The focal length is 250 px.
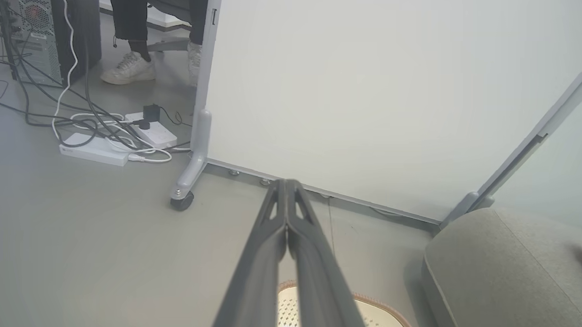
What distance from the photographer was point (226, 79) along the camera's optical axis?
0.68 meters

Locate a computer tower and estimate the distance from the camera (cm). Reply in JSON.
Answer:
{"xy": [33, 26], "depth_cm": 88.7}

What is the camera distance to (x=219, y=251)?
648mm

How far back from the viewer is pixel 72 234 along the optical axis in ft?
1.83

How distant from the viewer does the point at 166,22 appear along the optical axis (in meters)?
2.21

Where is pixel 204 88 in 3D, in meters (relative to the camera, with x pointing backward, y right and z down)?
(-0.697, -0.244, -0.212)

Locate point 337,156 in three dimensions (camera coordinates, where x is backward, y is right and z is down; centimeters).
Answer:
(-80.9, 15.2, -2.2)

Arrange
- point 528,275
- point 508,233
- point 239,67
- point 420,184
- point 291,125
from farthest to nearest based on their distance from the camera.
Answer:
1. point 420,184
2. point 291,125
3. point 239,67
4. point 508,233
5. point 528,275

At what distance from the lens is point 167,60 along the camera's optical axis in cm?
173.5

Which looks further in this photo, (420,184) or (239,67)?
(420,184)

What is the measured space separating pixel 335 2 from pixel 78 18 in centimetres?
119.2

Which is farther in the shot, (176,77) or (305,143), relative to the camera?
(176,77)

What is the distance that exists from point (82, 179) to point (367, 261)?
35.27 inches

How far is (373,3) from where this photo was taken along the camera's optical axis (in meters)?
0.58

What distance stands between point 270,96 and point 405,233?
0.74 meters

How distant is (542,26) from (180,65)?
72.54 inches

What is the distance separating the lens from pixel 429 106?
27.88 inches

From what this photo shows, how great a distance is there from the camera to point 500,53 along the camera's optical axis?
2.047ft
